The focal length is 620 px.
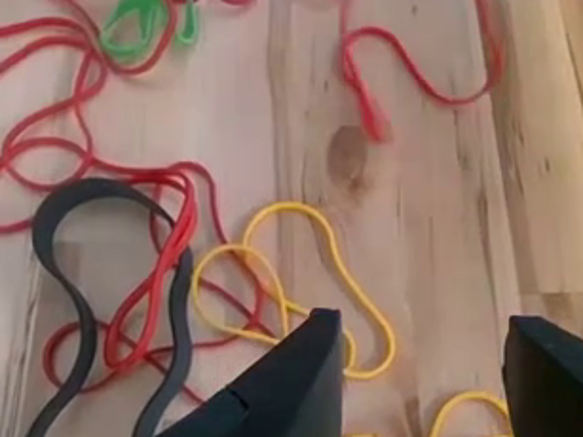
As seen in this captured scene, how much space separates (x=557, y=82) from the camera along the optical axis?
269 millimetres

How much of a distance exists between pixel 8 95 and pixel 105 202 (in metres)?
0.059

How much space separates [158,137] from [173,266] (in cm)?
5.4

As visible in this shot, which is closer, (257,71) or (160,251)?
(160,251)

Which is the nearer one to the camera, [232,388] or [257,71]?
[232,388]

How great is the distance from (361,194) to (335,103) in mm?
43

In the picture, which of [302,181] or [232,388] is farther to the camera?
[302,181]

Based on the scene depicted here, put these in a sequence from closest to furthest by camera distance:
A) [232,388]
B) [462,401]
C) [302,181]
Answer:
[232,388] < [462,401] < [302,181]

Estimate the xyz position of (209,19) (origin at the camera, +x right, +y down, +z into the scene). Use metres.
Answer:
(-0.034, -0.085, 0.270)

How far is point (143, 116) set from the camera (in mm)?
251

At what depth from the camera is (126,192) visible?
23.4 cm

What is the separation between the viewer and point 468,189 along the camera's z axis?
0.246 metres

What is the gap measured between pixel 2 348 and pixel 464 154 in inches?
7.25

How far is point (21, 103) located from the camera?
250mm

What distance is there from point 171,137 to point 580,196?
0.553ft

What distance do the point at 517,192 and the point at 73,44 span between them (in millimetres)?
191

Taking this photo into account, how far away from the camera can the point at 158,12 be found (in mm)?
270

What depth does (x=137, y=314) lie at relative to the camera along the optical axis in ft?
0.724

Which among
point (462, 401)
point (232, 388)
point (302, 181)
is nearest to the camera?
point (232, 388)

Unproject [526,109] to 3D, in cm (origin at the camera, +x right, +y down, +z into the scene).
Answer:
(10.4, -4.8, 26.2)

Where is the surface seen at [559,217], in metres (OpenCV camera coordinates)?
(0.111, 0.000, 0.242)

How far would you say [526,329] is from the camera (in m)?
0.091

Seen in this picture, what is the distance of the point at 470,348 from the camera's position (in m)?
0.220
